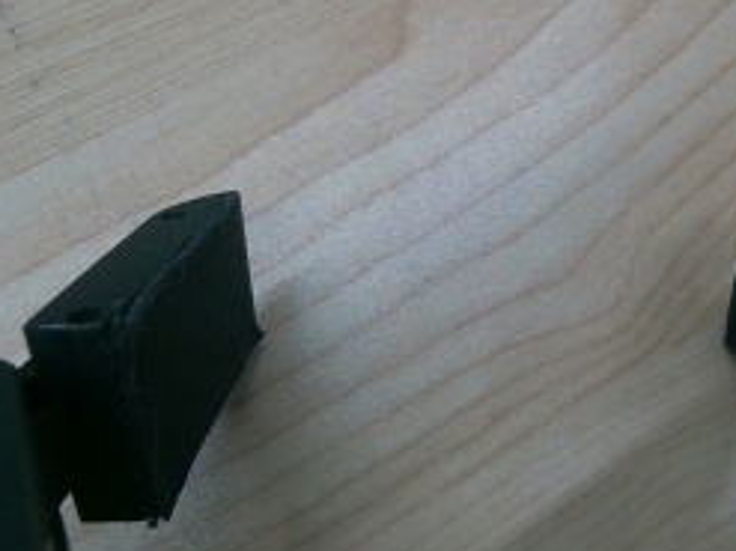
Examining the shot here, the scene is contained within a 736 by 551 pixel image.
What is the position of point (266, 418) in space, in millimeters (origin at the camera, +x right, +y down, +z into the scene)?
(-16, 23, 109)

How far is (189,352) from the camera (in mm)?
82

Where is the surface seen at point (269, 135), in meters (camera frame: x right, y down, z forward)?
(-0.019, -0.028, 0.129)

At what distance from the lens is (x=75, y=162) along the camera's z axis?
131 millimetres

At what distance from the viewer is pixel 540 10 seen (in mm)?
135

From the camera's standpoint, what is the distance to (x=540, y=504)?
99 millimetres

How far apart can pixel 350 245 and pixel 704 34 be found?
0.294ft

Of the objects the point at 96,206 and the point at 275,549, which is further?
the point at 96,206

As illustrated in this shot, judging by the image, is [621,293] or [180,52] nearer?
[621,293]

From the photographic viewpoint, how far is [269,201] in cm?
12.4

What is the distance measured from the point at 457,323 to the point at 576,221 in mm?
30

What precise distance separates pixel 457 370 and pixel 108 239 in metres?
0.067

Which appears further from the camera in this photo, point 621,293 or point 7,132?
point 7,132

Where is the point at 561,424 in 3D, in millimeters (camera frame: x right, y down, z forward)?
(32, 24, 103)

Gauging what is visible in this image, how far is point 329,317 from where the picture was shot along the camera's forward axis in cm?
11.4

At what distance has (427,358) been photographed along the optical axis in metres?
0.109

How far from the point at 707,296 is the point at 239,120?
0.095m

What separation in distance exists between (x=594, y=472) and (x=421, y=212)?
5.4 centimetres

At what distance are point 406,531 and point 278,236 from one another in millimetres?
56

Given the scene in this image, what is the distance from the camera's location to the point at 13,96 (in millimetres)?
138

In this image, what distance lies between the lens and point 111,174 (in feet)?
0.423
